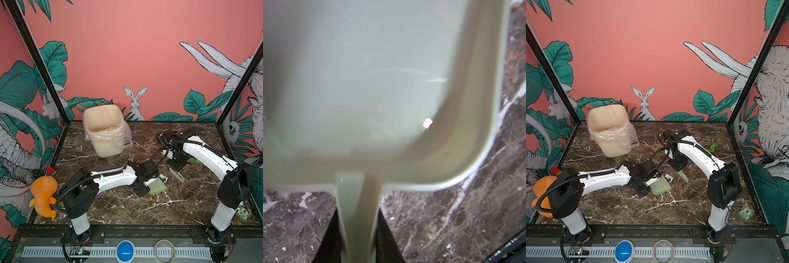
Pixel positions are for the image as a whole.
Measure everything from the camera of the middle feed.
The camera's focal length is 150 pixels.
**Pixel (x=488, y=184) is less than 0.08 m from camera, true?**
no

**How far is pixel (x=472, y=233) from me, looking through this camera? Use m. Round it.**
0.16

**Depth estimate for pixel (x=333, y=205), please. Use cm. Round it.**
12

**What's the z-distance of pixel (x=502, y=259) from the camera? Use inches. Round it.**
7

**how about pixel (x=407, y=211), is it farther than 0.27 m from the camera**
no

